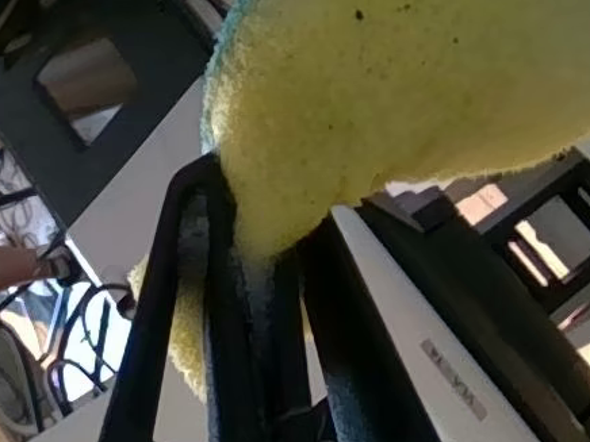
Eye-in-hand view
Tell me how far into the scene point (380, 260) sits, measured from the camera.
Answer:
~41.1cm
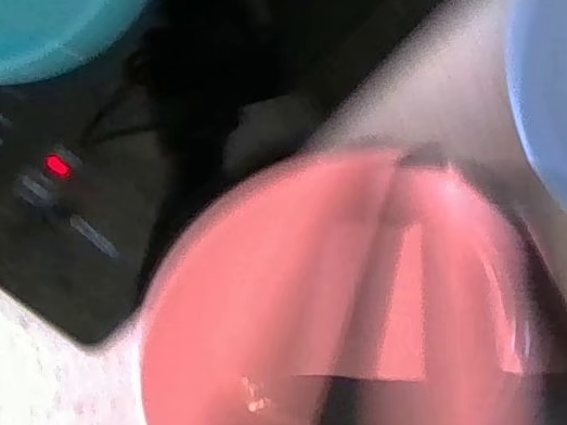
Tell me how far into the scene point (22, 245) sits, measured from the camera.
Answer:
~33.7cm
